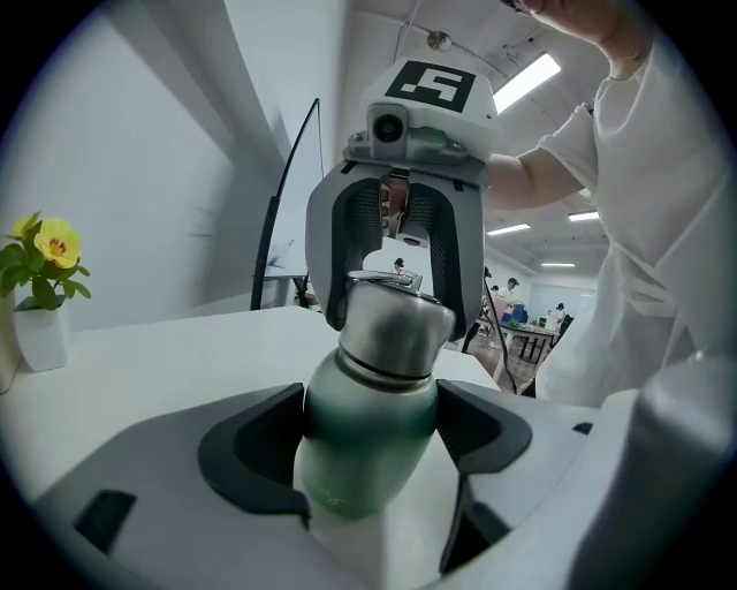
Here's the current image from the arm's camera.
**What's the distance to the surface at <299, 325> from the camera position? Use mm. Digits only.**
434

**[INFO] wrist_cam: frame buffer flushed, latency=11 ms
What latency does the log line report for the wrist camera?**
11 ms

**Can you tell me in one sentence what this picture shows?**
A fisheye view from a gripper shows a green bottle with a silver top held between two grippers above a white table, with a potted yellow flower to the left and a person in white to the right.

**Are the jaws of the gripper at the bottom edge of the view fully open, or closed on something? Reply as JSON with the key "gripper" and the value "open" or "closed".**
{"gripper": "closed"}

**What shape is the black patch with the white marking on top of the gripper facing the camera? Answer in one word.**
Square

